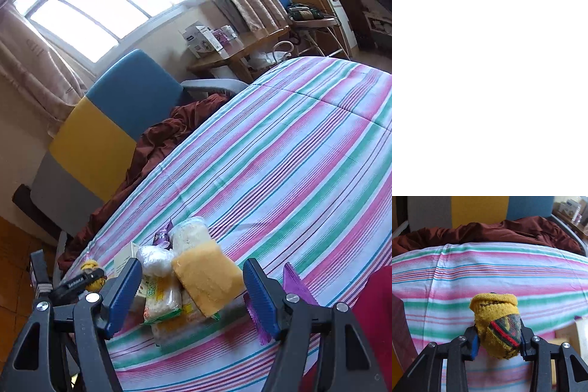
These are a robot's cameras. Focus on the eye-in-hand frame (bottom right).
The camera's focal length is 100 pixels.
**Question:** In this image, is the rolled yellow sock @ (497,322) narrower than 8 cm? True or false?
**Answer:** True.

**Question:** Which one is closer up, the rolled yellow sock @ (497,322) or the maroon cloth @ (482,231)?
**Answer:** The rolled yellow sock.

